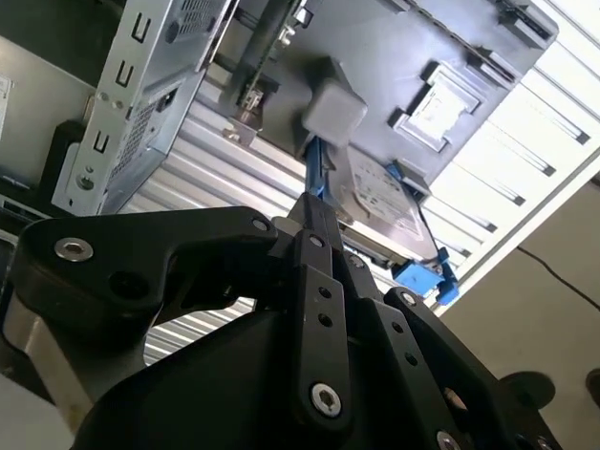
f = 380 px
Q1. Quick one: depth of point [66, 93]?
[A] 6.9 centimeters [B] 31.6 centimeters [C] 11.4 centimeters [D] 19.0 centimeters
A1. [D] 19.0 centimeters

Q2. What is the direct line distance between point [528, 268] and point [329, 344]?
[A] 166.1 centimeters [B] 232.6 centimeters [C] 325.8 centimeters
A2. [A] 166.1 centimeters

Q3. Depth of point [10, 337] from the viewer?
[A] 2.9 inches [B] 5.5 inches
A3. [A] 2.9 inches

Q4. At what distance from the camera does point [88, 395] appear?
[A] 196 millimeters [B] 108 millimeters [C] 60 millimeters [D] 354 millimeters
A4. [C] 60 millimeters

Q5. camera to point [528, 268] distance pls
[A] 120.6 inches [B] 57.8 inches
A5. [B] 57.8 inches

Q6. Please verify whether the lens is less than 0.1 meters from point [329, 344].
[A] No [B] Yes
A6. [B] Yes

